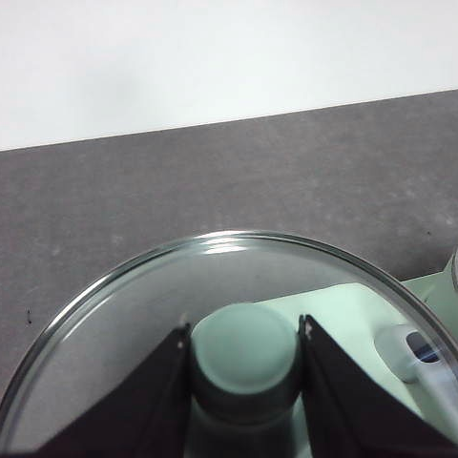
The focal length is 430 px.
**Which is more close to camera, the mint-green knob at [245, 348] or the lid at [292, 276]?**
Comparing how far the mint-green knob at [245, 348] and the lid at [292, 276] are from the camera, the nearer is the mint-green knob.

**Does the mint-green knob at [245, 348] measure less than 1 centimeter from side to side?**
no

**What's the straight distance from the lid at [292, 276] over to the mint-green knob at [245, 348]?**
The straight-line distance between the lid at [292, 276] and the mint-green knob at [245, 348] is 8.1 centimeters.

